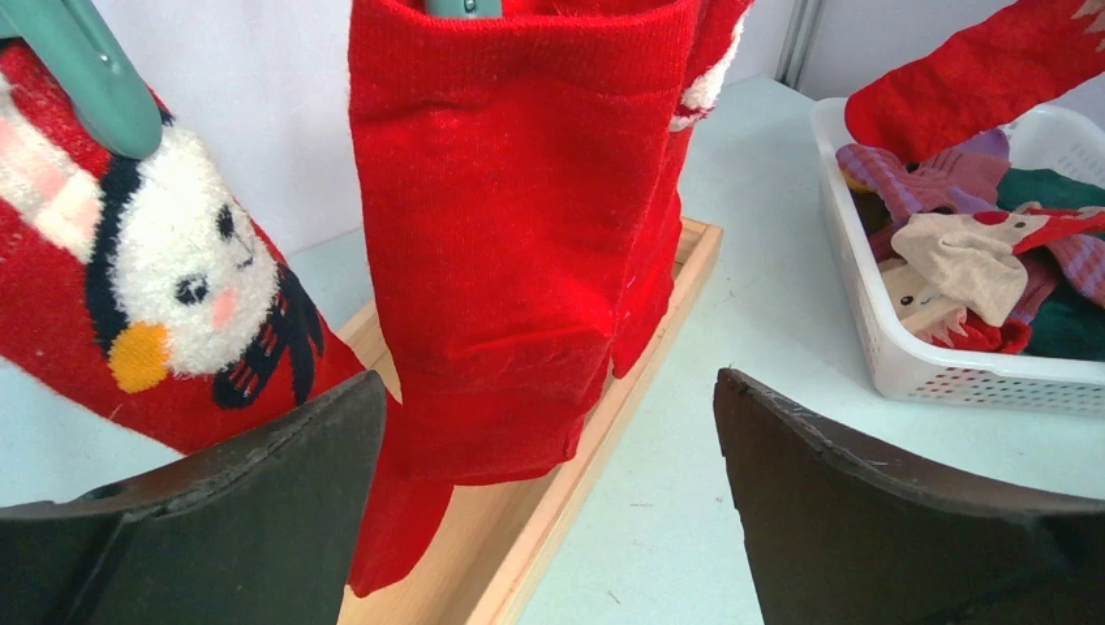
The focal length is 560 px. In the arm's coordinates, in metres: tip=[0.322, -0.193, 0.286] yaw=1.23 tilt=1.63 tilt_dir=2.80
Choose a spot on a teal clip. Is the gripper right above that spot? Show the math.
Teal clip: pixel (63, 29)
Where the gripper would land: below the image
Error right in the image ≈ -0.069 m
Error up in the image ≈ -0.001 m
Image right, in the arm's axes = (cos(yaw), sin(yaw)) = (cos(1.23), sin(1.23)) = (0.334, 0.942)
Image up, in the arm's axes = (-sin(yaw), cos(yaw)) = (-0.942, 0.334)
Move = error right · image right + error up · image up = -0.069 · (0.334, 0.942) + (-0.001) · (-0.942, 0.334) = (-0.022, -0.065) m
Goal = tip + move = (0.322, -0.193) + (-0.022, -0.065) = (0.300, -0.258) m
Length of the move = √((-0.022)² + (-0.065)²) = 0.069 m
Lined up (within 0.02 m)? 0.069 ≥ 0.02, so no
